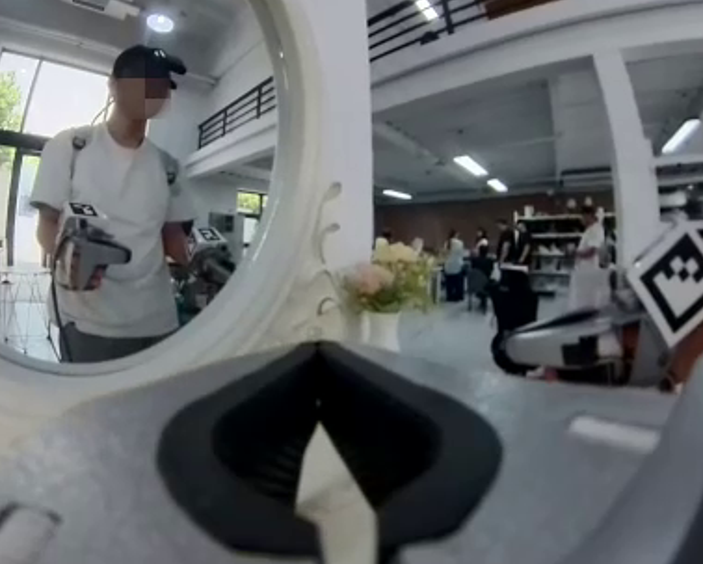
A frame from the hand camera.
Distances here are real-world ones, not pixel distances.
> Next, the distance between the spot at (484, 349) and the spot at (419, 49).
The distance of the spot at (484, 349) from the spot at (419, 49) is about 3.70 m.
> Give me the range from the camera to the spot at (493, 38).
Measured from the camera, the spot at (493, 38) is 1.82 m away.
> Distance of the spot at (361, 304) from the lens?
Measured from the camera, the spot at (361, 304) is 0.54 m away.
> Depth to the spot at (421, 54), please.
The estimated depth of the spot at (421, 54) from the camera is 2.28 m.
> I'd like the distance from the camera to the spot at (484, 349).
Along the camera's viewing axis, the spot at (484, 349) is 3.74 m out.
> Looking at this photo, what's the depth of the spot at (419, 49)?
The spot at (419, 49) lies at roughly 2.28 m from the camera.
